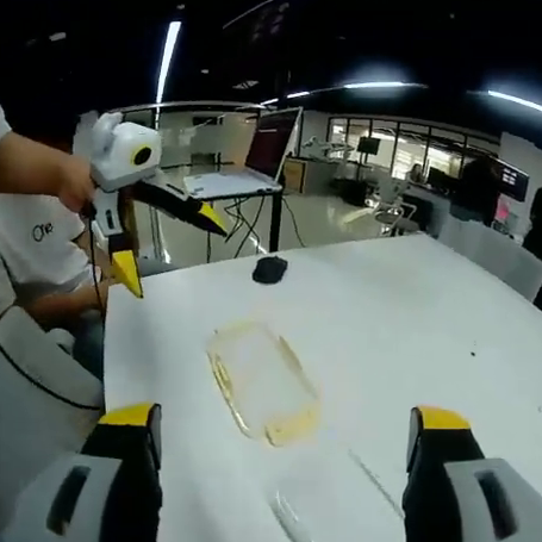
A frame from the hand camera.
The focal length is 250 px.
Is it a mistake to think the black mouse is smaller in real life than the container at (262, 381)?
No

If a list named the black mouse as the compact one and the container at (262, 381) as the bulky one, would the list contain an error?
No

